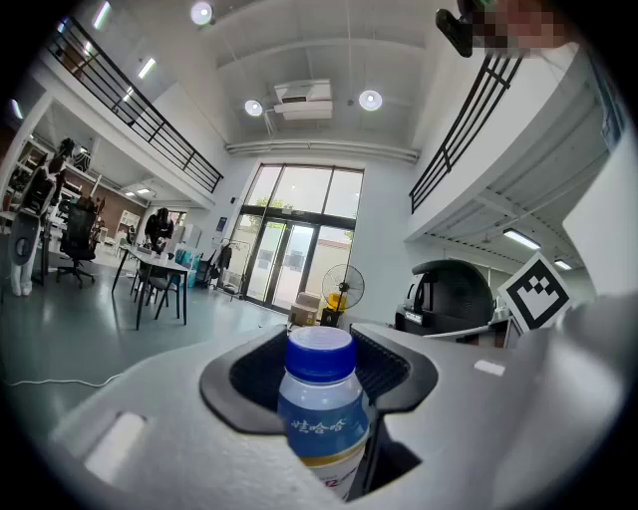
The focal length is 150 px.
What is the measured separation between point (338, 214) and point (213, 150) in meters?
4.784

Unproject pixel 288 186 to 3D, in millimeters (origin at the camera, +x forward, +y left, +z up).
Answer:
(4499, 948, 2042)

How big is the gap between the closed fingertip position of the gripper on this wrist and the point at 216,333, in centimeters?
238.5

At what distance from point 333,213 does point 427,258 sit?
2711 millimetres

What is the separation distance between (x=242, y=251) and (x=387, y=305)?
4055 millimetres

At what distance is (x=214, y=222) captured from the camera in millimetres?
4228

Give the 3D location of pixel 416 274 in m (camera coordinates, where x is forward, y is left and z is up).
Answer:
(0.459, -0.333, -0.080)

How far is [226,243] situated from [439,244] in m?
5.870

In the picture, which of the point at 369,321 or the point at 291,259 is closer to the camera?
the point at 369,321

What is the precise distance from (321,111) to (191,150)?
3971 millimetres

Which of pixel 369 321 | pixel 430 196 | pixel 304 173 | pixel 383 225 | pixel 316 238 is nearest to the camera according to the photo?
pixel 430 196

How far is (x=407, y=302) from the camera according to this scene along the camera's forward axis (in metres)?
0.410

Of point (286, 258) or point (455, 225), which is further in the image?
point (286, 258)

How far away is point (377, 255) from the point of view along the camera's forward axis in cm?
343.4

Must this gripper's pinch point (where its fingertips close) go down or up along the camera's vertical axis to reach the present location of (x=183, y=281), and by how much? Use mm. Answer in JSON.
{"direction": "down", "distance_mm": 344}

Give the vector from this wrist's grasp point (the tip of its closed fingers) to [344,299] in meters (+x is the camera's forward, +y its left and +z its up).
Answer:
(2.900, -0.525, -0.946)

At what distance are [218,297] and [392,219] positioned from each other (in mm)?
4845

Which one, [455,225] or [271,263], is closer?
[455,225]

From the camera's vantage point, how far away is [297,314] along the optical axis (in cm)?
274.0

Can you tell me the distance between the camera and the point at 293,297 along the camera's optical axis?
374.6cm

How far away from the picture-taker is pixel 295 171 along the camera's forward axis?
181.80 inches

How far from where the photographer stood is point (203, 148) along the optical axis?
3.564 m

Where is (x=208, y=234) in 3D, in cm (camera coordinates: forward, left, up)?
(415.8, 348.6, 52.9)

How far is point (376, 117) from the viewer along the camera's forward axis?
331.1cm

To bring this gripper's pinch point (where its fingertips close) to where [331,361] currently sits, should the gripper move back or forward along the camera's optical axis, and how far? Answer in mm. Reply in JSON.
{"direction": "back", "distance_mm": 31}

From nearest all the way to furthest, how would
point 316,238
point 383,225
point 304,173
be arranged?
point 383,225
point 316,238
point 304,173

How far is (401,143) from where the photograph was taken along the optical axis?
360.9 centimetres
